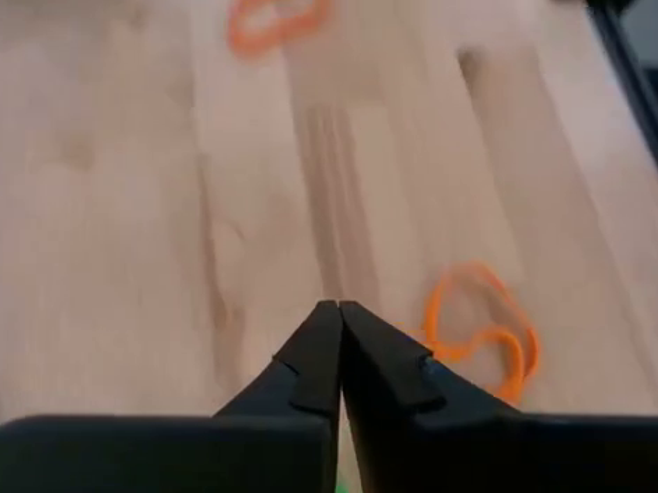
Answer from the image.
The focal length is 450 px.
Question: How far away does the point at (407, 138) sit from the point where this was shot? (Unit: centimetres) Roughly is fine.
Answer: 23

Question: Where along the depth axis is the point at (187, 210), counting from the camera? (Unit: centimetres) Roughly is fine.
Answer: 19

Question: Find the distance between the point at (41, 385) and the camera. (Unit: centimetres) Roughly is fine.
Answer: 16

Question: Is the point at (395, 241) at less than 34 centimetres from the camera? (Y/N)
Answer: Y

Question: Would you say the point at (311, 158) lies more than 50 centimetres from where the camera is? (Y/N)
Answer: N

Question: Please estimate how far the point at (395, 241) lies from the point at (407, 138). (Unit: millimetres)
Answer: 56

